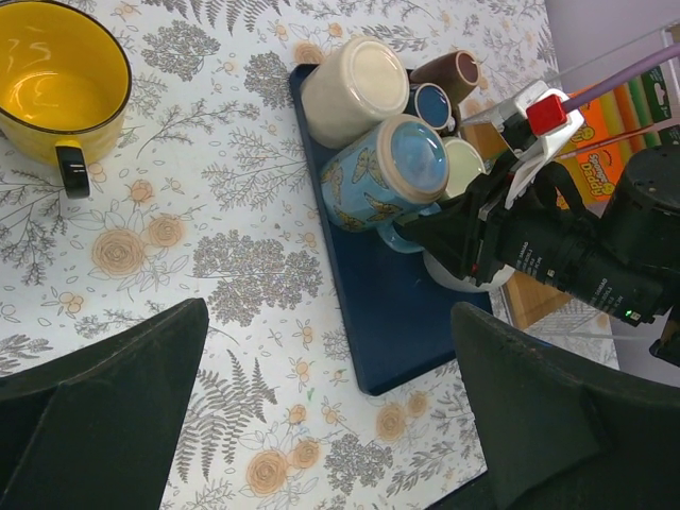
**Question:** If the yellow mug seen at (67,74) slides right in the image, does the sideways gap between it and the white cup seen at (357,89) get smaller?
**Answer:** yes

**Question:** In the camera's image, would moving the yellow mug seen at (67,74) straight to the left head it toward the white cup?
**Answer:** no

